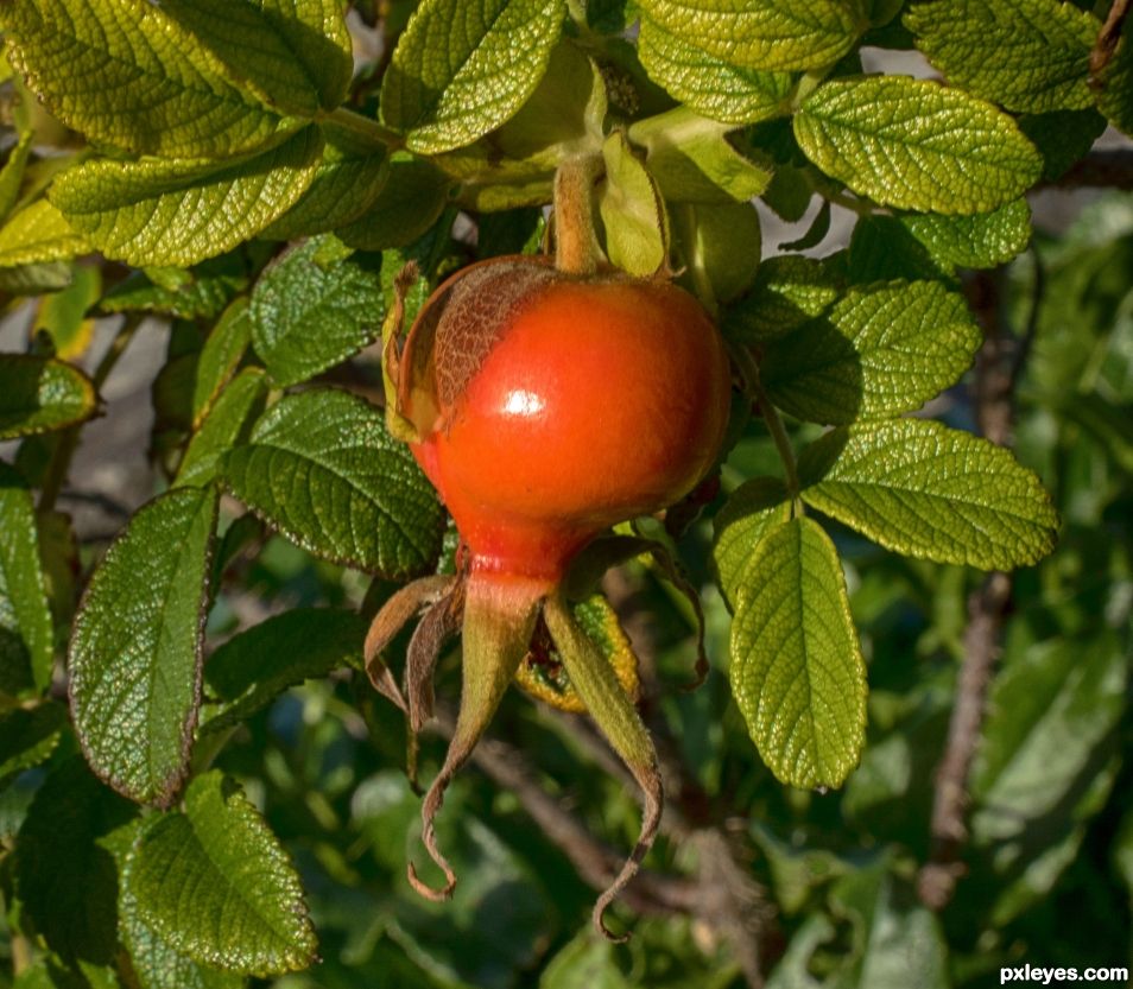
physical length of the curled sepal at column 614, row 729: 30 millimetres
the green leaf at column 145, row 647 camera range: 205 millimetres
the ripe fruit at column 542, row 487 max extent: 54 millimetres
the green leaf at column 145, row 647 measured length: 28 millimetres
